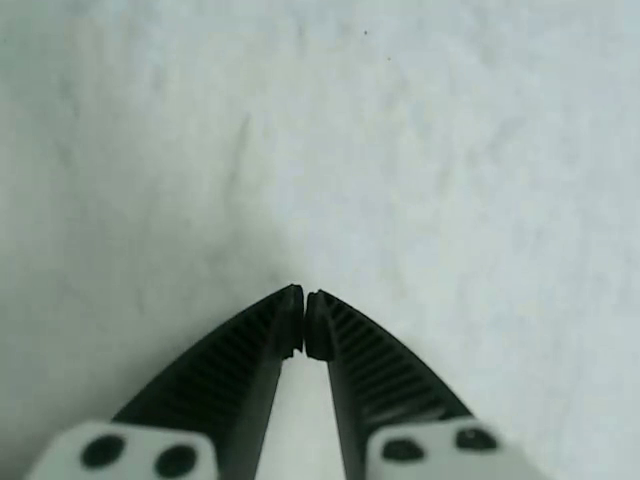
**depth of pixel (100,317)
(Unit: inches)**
6 inches

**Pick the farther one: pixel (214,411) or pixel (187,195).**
Pixel (187,195)

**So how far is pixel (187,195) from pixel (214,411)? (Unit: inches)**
3 inches

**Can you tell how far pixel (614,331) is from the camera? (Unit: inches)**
7 inches

